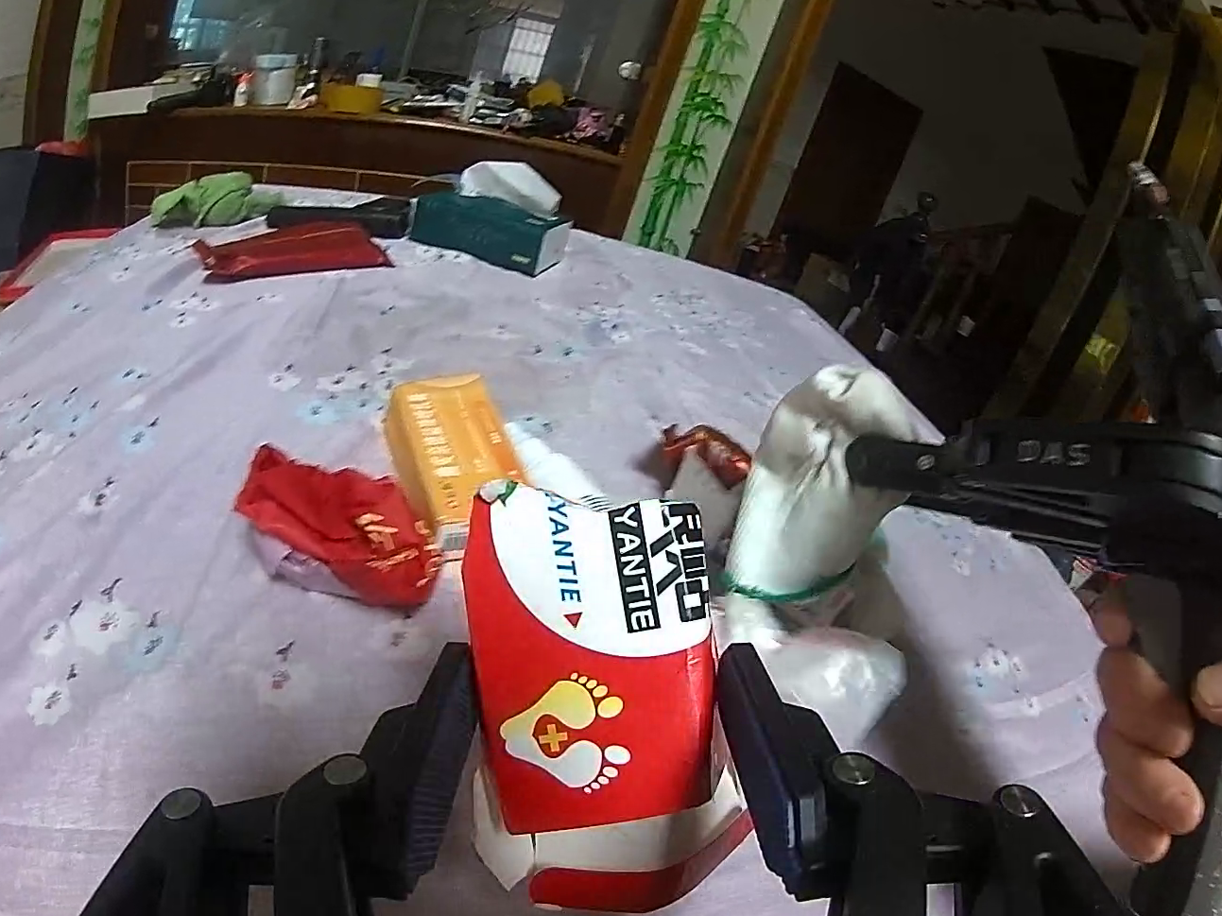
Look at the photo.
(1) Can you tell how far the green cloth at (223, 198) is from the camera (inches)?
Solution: 17.1 in
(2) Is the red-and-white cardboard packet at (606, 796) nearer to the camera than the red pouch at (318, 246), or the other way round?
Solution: the red-and-white cardboard packet
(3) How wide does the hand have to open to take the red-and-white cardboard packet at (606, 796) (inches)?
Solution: 1.7 in
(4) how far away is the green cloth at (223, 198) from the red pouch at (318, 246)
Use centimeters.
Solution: 16.8 cm
